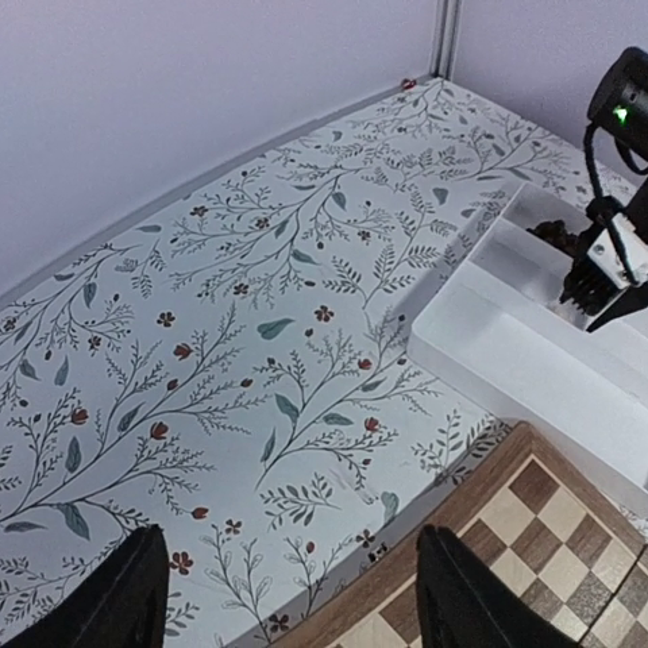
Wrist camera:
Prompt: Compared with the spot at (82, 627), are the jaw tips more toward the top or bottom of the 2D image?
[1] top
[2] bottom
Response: 1

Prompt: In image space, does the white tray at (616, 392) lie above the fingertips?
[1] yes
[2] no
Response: 1

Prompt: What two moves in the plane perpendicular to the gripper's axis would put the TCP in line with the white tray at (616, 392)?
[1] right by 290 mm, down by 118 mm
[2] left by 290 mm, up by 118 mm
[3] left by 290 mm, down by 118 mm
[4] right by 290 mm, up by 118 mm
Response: 1

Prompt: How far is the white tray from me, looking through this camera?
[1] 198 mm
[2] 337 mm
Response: 2

